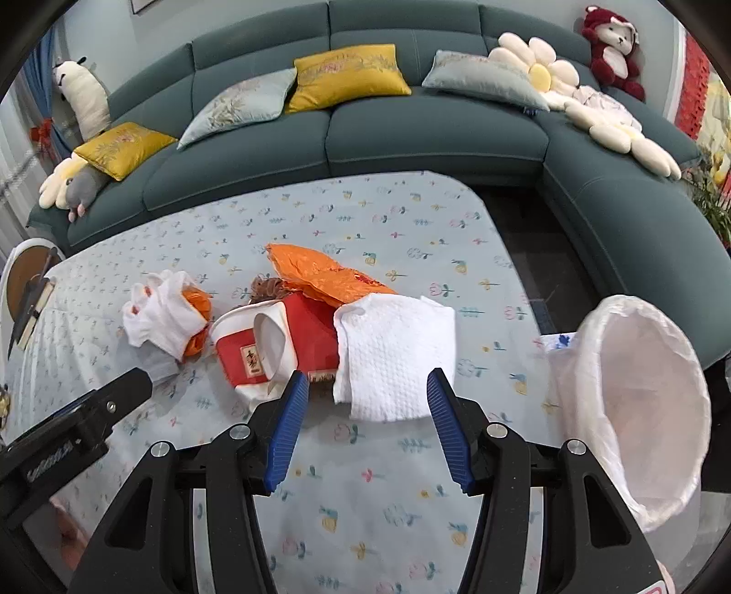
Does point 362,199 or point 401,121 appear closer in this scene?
point 362,199

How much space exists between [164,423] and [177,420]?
1.8cm

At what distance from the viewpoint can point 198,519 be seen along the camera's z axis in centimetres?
16.1

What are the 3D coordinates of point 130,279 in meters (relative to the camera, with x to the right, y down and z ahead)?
(-0.388, -0.046, 0.343)

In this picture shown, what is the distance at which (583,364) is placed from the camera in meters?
0.177

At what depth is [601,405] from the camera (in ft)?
0.491

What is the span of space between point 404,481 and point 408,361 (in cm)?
9.2

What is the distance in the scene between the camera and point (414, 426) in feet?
0.671

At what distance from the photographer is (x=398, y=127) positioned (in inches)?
26.55

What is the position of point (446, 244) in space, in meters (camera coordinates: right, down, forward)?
(0.090, -0.072, 0.309)

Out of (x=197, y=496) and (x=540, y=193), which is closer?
(x=197, y=496)

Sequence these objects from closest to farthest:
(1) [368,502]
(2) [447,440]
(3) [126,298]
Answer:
(2) [447,440] < (1) [368,502] < (3) [126,298]

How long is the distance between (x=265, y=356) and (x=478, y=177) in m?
0.855

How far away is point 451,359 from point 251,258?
0.851 feet

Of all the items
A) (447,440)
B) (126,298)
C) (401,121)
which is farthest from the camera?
(401,121)

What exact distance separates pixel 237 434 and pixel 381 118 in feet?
2.784

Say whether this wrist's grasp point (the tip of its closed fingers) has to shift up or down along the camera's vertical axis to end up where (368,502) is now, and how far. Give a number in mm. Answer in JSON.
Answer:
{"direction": "down", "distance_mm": 107}

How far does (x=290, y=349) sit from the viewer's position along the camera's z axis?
0.595 feet

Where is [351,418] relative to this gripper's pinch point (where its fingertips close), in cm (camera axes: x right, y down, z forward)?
(-1.4, 5.1, 8.4)

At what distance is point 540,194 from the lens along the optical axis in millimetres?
784

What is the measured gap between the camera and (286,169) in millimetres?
728

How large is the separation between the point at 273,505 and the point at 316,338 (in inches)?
5.54

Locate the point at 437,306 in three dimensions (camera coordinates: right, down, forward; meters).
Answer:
(0.060, -0.001, 0.240)

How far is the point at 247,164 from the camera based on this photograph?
0.709 meters

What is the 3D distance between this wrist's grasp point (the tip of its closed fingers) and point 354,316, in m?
0.066

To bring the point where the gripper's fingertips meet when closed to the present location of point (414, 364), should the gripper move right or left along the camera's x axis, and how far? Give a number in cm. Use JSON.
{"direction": "right", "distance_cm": 3.2}

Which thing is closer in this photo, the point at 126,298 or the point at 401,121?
the point at 126,298
